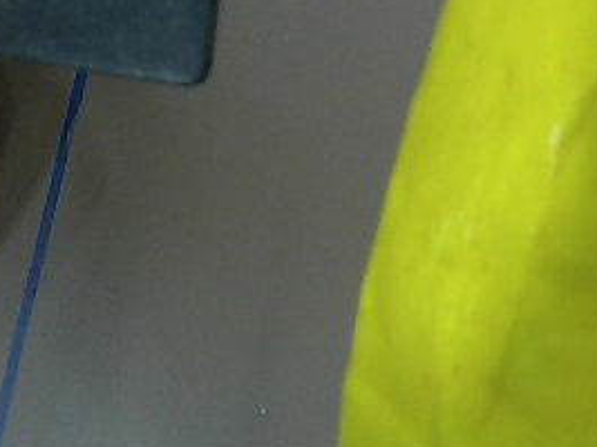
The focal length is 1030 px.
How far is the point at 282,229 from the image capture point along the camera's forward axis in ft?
1.52

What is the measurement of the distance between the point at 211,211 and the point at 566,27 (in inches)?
15.68

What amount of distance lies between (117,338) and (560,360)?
0.45m

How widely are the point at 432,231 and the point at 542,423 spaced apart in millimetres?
23

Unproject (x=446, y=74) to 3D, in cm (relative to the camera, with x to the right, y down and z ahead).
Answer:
(1.7, -1.7, 11.8)

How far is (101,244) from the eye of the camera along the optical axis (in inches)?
21.57

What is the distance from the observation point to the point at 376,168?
1.412 ft

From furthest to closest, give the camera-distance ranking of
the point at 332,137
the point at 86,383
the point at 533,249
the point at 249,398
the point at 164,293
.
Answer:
the point at 86,383
the point at 164,293
the point at 249,398
the point at 332,137
the point at 533,249

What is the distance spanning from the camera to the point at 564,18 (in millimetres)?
104

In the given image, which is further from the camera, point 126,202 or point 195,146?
point 126,202

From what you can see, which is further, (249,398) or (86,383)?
(86,383)

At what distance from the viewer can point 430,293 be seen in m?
0.11

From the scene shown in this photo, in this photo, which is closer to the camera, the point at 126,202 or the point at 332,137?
the point at 332,137

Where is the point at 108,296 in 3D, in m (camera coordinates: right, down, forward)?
(-0.097, 0.036, 0.544)

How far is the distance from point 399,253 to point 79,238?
461mm

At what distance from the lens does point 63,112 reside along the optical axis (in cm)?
57.4

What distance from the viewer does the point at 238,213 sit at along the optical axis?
48.3 centimetres

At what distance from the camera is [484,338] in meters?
0.11

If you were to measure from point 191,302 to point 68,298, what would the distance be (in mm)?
95

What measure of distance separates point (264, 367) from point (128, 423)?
3.81 inches

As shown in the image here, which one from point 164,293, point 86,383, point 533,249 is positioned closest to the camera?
point 533,249

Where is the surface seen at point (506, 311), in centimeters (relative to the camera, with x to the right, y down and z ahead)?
(2.1, 0.9, 10.7)

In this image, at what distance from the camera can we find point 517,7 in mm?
108
